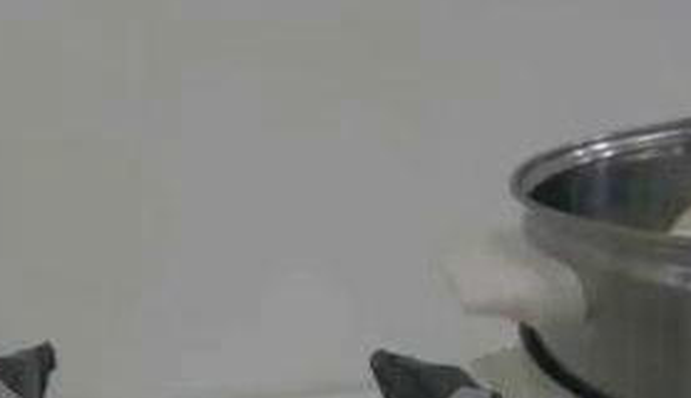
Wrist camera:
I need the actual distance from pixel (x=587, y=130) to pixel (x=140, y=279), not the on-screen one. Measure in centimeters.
38.1
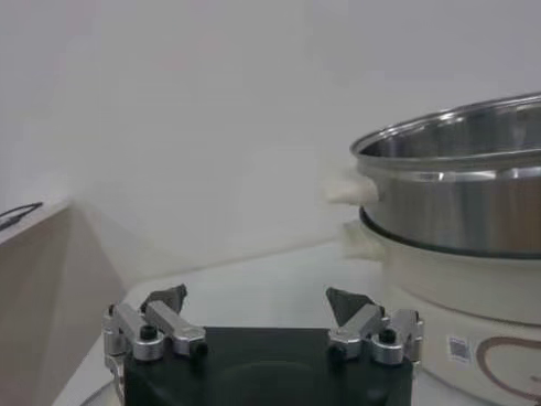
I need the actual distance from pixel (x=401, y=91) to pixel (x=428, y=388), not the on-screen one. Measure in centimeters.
47.8
